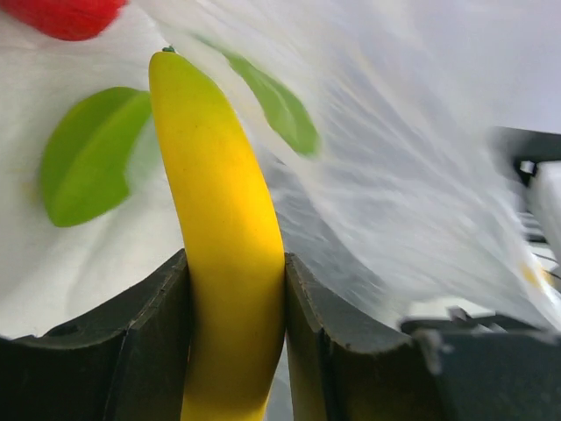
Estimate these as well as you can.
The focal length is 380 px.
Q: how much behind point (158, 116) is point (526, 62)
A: 34.1 centimeters
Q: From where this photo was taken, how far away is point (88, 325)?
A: 7.2 centimeters
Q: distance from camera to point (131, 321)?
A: 7.7 centimeters
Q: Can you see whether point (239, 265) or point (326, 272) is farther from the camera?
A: point (326, 272)
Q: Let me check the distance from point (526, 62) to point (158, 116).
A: 49.3 centimeters
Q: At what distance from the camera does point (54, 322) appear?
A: 23.5 centimeters
